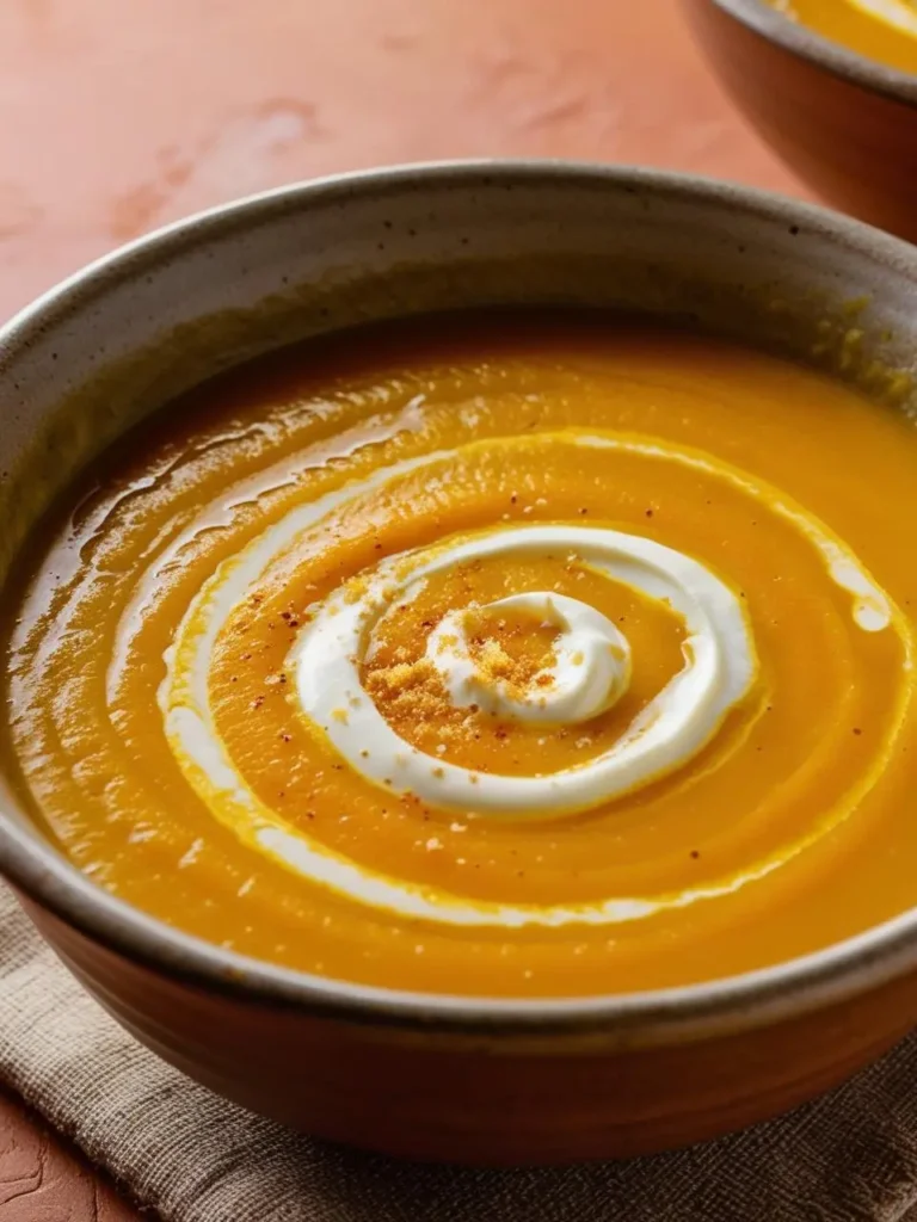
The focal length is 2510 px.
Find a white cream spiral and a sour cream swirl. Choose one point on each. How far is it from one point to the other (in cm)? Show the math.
White cream spiral: at (502, 797), depth ≈ 36.4 cm
Sour cream swirl: at (574, 687), depth ≈ 37.8 cm
Offset in the image plane ≈ 1.9 cm
Depth offset = 37.8 − 36.4 = 1.4 cm
Total distance = √(offset in the image plane² + depth offset²) = √(1.9² + 1.4²) = 2.4 cm
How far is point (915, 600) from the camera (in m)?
0.402
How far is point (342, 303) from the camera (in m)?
0.463
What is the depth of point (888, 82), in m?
0.421
